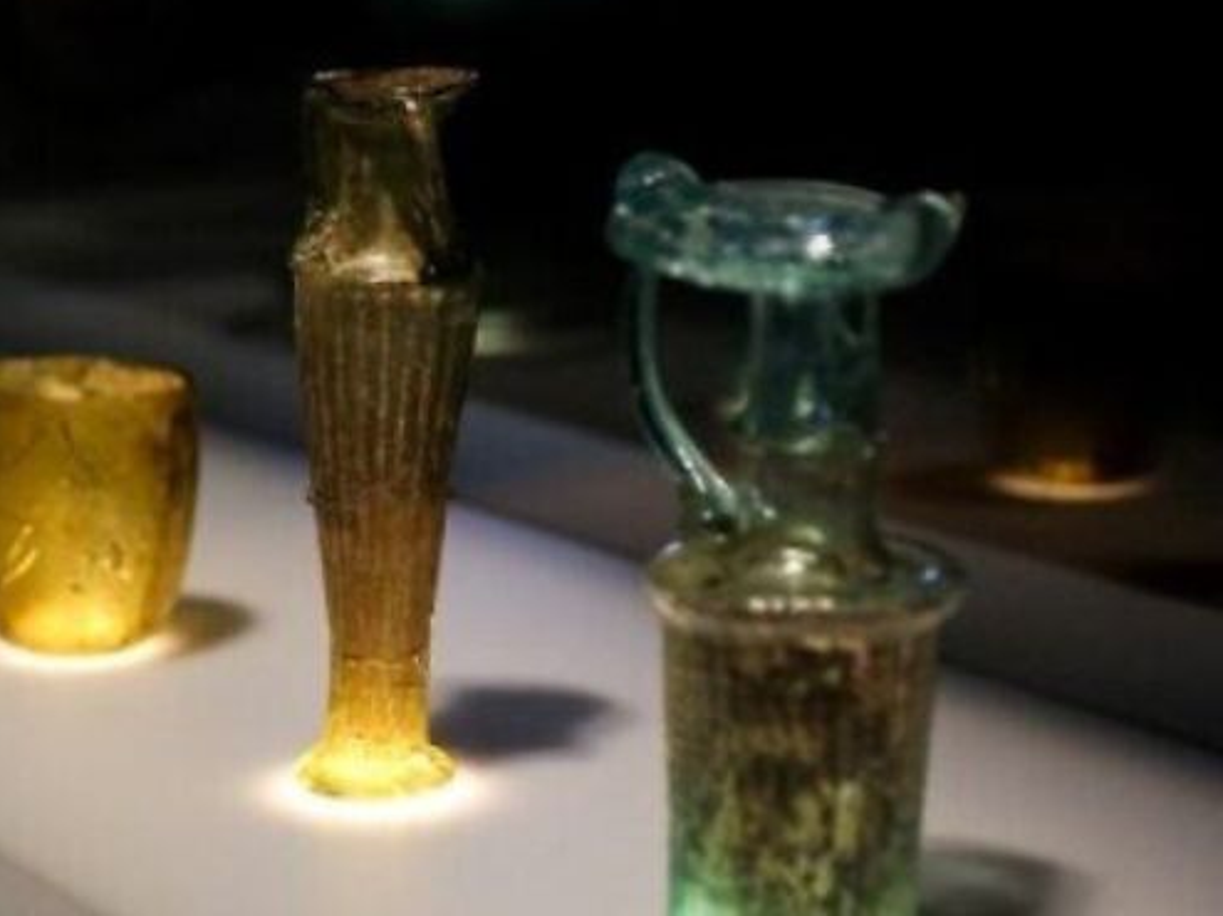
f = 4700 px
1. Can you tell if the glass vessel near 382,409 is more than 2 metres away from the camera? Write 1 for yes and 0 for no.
0
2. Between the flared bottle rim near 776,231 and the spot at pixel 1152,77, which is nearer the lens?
flared bottle rim near 776,231
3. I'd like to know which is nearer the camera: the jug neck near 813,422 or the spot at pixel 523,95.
jug neck near 813,422
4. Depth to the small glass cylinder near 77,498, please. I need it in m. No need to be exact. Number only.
1.4
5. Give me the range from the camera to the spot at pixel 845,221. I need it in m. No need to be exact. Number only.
1.1
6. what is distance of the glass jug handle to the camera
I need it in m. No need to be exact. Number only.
1.2
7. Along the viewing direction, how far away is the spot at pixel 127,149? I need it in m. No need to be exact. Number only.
2.0
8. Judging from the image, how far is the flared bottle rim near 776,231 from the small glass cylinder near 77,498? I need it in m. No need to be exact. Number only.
0.4
